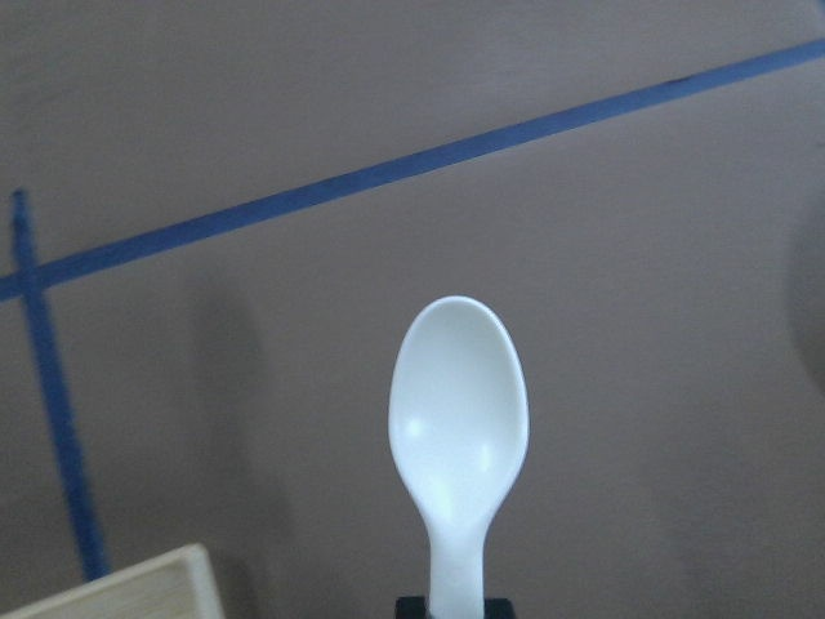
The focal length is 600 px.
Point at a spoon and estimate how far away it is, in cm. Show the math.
Position in the image: (459, 424)
Edge pixels: (393, 457), (524, 457)
Size in pixels = 524 - 393 = 131 px
True size ~ 3.4 cm
Distance from the camera = focal length * true size / size in pixels = 600 * 3.4 / 131 = 15.6 cm
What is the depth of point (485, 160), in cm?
30.4
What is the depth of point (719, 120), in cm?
32.5
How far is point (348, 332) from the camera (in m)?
0.277
